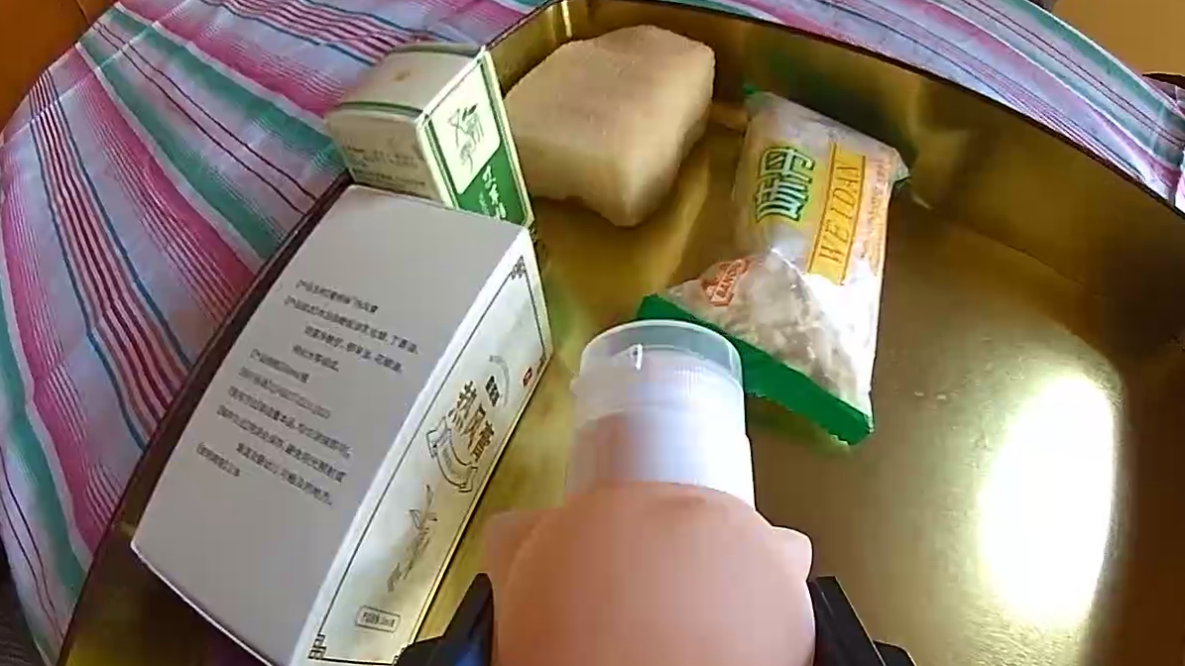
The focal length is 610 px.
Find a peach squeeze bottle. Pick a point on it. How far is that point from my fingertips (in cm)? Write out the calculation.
Where the fingertips would meet: pixel (659, 592), depth: about 12.9 cm
Peach squeeze bottle: pixel (659, 526), depth: about 9.6 cm
Ahead = object depth - fingertip depth = 9.6 - 12.9 = -3.3 cm
Right of the fingertips: about 0.0 cm
Down from the fingertips: about -2.0 cm
Total distance = sqrt(ahead^2 + right^2 + down^2) = sqrt((-3.3)^2 + 0.0^2 + (-2.0)^2) = 3.9 cm
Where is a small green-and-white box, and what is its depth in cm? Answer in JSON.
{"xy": [431, 140], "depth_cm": 11.4}
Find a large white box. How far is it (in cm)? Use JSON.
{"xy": [342, 447], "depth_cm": 9.7}
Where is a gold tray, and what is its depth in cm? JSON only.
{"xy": [1007, 526], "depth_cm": 15.1}
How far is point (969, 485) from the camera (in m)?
0.155
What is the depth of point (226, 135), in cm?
21.9
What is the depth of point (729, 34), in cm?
16.9
